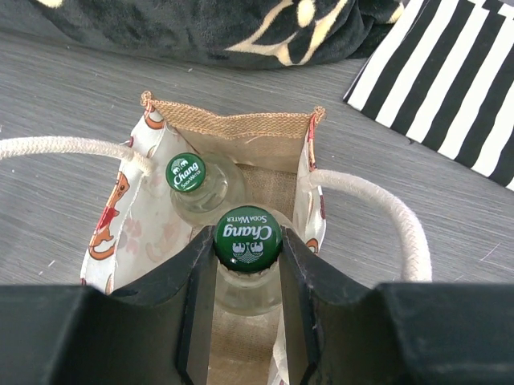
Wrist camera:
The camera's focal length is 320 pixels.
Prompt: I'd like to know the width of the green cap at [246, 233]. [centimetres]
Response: 2.7 centimeters

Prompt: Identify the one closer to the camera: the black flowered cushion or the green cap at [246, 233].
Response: The green cap

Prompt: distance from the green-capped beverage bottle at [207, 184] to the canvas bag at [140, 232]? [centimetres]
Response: 9.6 centimeters

